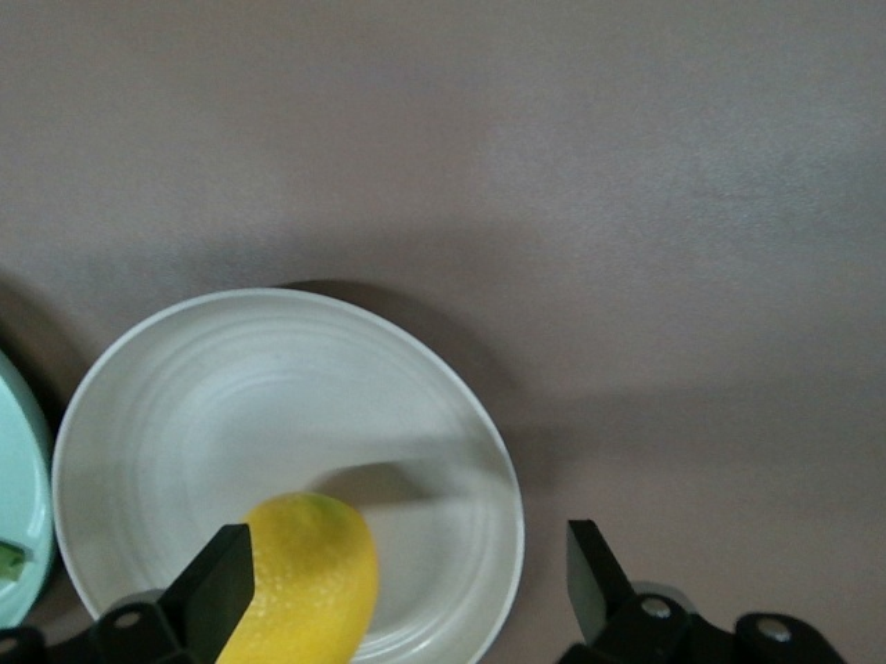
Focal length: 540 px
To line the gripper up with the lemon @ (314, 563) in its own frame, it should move 3.5 cm to the left and 2.2 cm down.
